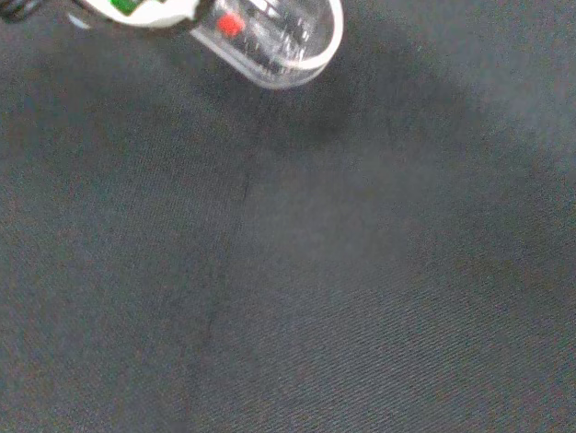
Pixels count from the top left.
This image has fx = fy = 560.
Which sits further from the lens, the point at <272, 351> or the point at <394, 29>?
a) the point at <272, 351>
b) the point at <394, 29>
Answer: b)
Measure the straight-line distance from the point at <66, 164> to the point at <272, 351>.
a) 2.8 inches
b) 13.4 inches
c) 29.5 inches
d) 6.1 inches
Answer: a)
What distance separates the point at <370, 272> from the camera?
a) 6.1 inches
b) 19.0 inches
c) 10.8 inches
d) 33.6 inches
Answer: a)
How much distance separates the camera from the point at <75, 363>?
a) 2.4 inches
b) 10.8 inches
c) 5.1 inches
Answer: c)
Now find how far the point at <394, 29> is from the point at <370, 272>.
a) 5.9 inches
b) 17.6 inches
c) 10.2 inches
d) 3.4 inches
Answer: d)
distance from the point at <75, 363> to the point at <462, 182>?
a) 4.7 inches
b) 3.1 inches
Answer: a)
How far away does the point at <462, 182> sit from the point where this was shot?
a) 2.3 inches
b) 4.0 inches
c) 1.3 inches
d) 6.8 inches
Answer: d)
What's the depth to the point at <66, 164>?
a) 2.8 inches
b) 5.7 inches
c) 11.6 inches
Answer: b)
